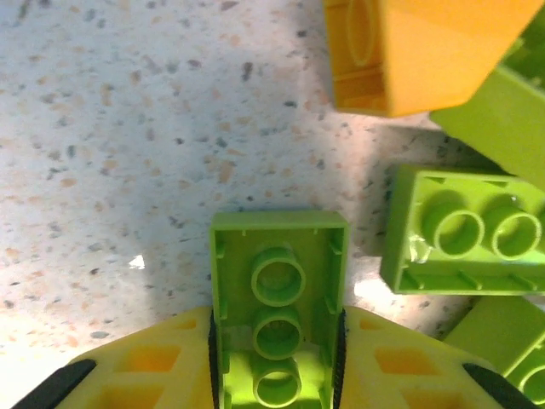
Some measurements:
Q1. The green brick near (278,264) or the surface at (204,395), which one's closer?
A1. surface at (204,395)

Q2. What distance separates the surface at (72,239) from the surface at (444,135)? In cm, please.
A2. 10.0

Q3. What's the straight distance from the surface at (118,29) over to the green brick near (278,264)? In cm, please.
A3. 6.5

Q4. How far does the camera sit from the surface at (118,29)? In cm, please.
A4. 7.2

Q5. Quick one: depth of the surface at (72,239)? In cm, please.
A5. 8.4

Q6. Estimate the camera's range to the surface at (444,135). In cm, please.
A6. 8.6

